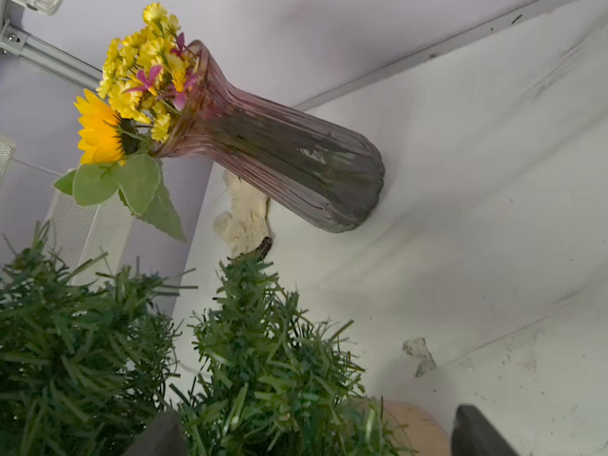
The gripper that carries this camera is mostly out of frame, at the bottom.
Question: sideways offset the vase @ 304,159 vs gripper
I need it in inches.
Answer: 0.4 in to the left.

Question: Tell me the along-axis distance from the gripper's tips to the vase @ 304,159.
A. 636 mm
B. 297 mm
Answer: B

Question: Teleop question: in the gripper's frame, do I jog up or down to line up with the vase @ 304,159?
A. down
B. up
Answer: A

